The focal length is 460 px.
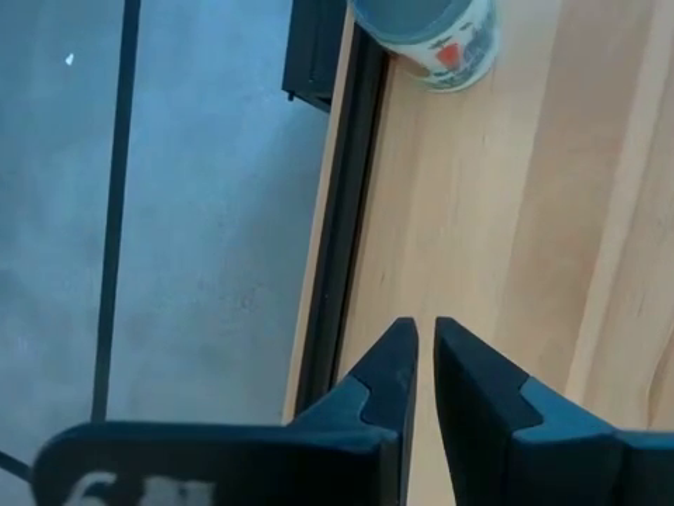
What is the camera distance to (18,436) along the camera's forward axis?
1.925m

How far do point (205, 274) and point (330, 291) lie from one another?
4.016 ft

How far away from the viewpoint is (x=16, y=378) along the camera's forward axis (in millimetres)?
1914

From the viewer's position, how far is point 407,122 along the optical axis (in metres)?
0.290

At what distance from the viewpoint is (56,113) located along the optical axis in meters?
1.738

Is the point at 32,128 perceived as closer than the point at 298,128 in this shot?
No

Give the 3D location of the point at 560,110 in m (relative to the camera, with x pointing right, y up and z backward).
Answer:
(0.128, 0.082, -0.249)

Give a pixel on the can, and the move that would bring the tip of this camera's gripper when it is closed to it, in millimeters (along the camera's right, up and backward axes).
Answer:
(427,33), offset (22, 122, -100)

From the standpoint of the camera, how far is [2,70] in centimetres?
185.5

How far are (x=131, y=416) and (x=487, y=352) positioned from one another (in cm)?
180.7

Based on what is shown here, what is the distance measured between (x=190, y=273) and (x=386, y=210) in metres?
1.295

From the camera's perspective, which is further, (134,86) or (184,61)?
(134,86)

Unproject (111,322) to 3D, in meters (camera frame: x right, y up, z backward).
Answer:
(-0.783, -0.244, -1.661)

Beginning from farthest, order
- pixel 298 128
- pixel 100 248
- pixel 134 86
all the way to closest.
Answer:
pixel 100 248 → pixel 134 86 → pixel 298 128

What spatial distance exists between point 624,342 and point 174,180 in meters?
1.462

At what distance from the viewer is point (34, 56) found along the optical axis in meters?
1.772

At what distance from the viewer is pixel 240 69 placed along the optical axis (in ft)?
4.508

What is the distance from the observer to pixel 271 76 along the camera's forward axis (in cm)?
132.7
